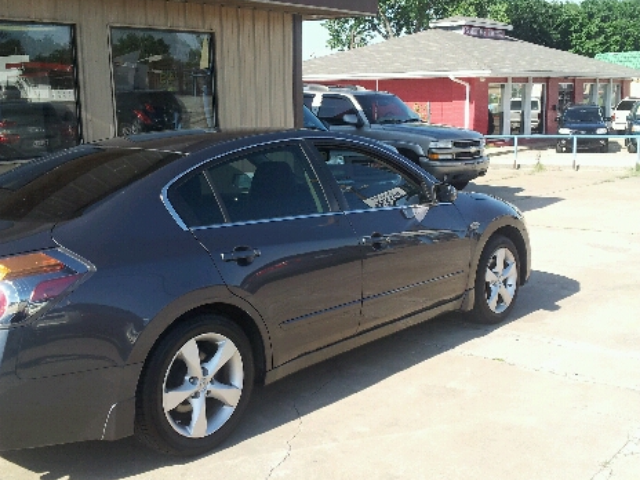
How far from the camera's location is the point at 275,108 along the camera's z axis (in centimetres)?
1003

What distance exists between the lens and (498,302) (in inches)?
245

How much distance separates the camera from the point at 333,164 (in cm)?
489

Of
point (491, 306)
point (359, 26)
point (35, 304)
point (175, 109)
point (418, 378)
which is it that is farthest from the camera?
point (359, 26)

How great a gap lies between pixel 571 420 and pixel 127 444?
94.8 inches

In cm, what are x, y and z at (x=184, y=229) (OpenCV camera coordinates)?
(-67, -5, 393)

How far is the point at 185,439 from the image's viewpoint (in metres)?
3.92

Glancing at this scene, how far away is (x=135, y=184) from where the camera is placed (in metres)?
3.94

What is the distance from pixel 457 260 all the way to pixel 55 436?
3062 mm

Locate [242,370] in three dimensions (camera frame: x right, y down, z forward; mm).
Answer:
(-406, 679, 4160)

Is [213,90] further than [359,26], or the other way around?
[359,26]

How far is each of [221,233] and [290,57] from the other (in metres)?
6.37

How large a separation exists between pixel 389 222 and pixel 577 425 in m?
1.64

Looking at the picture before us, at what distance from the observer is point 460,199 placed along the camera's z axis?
5.83 metres

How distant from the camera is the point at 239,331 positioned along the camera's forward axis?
4115 millimetres

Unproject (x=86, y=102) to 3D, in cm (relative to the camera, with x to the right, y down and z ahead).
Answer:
(-232, -136, 789)

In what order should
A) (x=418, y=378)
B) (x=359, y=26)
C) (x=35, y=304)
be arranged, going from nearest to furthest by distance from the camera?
(x=35, y=304) < (x=418, y=378) < (x=359, y=26)

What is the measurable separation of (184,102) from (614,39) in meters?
54.0

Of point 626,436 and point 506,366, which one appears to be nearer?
point 626,436

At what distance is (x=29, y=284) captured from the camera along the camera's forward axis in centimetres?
337

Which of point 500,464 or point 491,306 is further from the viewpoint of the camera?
point 491,306

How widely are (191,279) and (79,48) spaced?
4.77 metres

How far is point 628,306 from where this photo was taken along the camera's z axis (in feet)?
22.0
